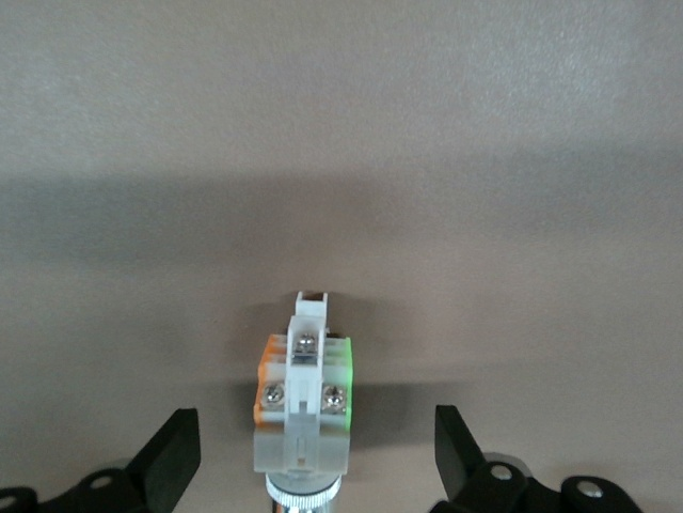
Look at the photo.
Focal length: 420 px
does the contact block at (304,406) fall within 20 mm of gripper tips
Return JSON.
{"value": false}
